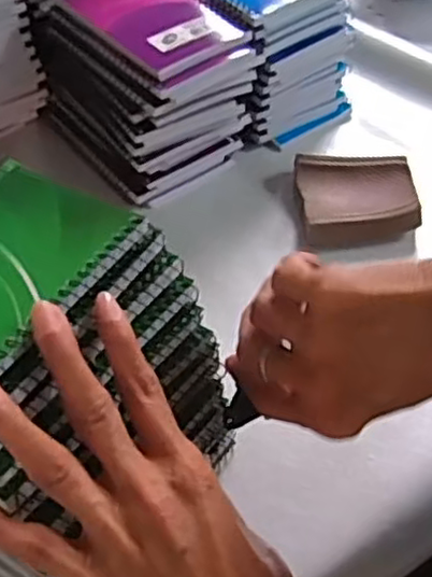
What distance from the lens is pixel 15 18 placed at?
568mm

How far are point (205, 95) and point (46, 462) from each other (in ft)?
1.043

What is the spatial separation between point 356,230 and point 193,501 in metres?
0.283

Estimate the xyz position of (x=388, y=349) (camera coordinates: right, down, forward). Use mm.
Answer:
(72, 25, 287)

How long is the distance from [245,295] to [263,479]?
0.142 meters

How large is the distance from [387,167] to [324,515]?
290mm

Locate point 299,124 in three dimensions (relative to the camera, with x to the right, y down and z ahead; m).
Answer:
(0.073, -0.136, 0.613)

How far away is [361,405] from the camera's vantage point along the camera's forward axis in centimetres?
29.6

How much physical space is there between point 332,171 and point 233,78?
0.334ft

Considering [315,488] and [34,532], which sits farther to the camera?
[315,488]

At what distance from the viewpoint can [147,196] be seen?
1.850ft

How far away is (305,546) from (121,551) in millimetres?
132

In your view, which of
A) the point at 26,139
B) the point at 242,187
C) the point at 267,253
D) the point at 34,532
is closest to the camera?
the point at 34,532

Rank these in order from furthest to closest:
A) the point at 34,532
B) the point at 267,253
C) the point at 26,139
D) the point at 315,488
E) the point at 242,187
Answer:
the point at 26,139
the point at 242,187
the point at 267,253
the point at 315,488
the point at 34,532

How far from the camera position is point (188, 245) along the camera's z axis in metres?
0.527

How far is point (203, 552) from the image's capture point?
285mm

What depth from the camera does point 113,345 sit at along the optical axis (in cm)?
31.7

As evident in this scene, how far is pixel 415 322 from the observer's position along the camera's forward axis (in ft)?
0.929

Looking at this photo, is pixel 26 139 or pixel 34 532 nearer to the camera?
pixel 34 532

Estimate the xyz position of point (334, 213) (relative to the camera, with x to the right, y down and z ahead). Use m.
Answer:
(0.088, -0.054, 0.524)

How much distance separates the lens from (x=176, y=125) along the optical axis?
1.718 ft

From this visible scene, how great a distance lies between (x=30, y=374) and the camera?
0.302 metres

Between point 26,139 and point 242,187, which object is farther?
point 26,139
